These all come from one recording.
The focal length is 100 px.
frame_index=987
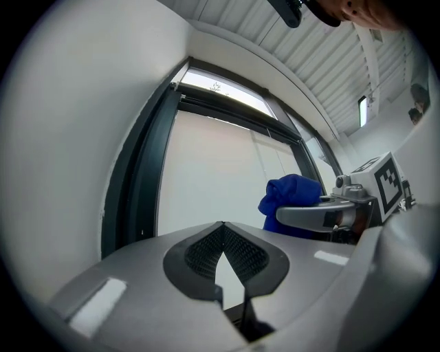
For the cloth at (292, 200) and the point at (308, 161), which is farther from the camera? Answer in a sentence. Ranking the cloth at (292, 200) and the point at (308, 161) by depth, the farther comes out as the point at (308, 161).
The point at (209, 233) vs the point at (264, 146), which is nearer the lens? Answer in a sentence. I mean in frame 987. From the camera's viewpoint, the closer of the point at (209, 233) and the point at (264, 146) is the point at (209, 233).
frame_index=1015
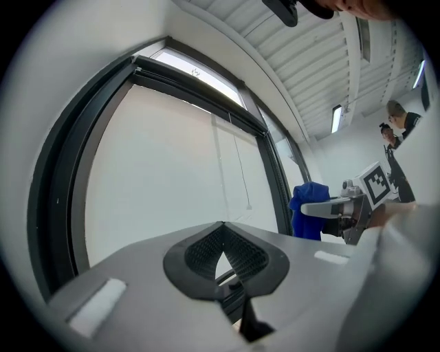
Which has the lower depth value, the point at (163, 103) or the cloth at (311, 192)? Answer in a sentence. In the depth comparison of the point at (163, 103) and the cloth at (311, 192), the closer one is the cloth at (311, 192).
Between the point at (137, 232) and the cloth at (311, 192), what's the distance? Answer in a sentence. distance from the point at (137, 232) to the cloth at (311, 192) is roughly 0.380 metres
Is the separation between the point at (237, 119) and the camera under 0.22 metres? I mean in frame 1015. no
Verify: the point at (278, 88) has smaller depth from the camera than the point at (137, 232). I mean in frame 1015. no
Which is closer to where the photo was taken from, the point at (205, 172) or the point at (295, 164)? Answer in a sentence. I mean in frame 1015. For the point at (205, 172) versus the point at (295, 164), closer to the camera is the point at (205, 172).
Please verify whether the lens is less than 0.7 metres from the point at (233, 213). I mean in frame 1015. yes
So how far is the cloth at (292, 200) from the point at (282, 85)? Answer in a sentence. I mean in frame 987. The vector from the cloth at (292, 200) to the point at (282, 85) has a length of 1.594 metres.
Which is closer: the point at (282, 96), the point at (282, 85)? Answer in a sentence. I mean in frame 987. Comparing how far the point at (282, 96) and the point at (282, 85) are from the camera, the nearer is the point at (282, 85).
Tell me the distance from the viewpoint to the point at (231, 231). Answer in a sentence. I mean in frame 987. The distance between the lens and the point at (231, 231) is 0.091 metres.
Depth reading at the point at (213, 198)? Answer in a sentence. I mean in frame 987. The distance from the camera to the point at (213, 198) is 0.307 metres.
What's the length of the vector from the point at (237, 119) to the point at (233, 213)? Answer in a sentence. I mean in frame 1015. The straight-line distance between the point at (237, 119) and the point at (233, 213) is 0.474 metres.
